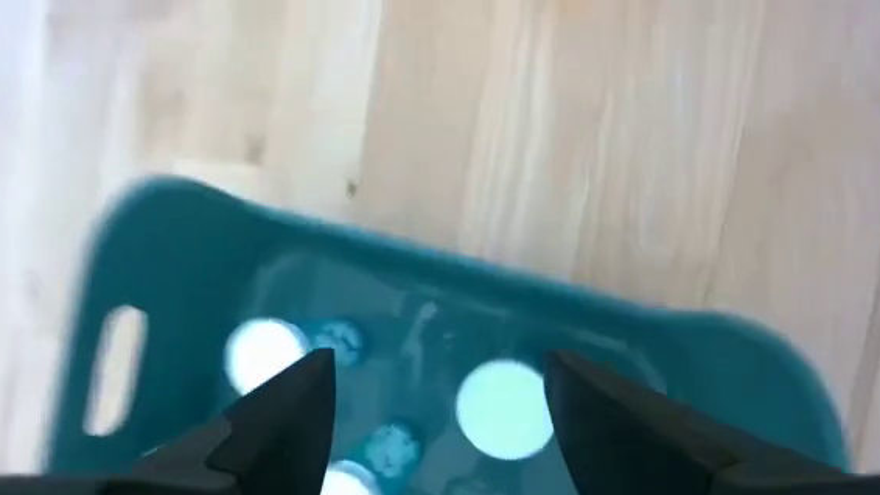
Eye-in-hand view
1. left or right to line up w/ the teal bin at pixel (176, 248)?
left
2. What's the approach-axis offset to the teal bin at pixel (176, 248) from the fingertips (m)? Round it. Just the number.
0.07
